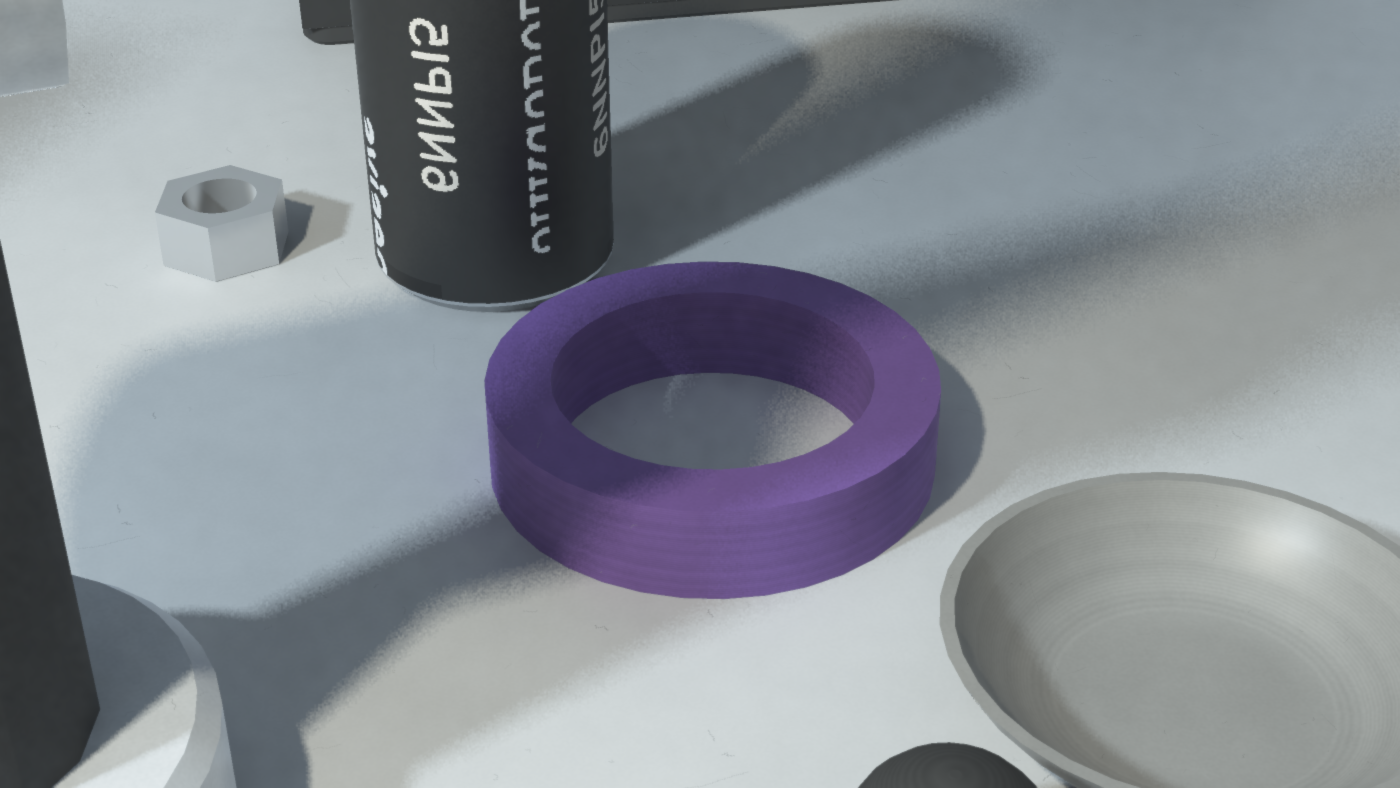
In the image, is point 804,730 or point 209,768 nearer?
point 209,768

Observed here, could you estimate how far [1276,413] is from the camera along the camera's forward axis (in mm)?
521

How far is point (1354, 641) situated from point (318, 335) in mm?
272

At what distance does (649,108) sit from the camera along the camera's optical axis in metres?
0.665

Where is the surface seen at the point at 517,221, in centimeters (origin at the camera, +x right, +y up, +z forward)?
(-4.7, 4.5, 54.4)

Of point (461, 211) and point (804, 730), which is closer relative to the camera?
point (804, 730)

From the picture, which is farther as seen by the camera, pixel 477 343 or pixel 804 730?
pixel 477 343

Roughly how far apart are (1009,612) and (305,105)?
12.90 inches

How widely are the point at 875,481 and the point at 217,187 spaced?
232 mm

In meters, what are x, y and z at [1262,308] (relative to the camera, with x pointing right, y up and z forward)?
(0.151, 0.023, 0.563)

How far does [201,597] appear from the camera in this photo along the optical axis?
0.461 metres

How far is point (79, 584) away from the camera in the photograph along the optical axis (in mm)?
409

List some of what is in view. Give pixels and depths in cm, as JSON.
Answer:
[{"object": "bowl", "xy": [1183, 635], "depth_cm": 44.4}]

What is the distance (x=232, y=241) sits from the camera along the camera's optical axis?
1.875ft

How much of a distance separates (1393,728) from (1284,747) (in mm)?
21

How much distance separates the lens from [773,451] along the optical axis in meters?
0.507

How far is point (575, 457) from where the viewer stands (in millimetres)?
464

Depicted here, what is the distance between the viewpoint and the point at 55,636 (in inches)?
13.94
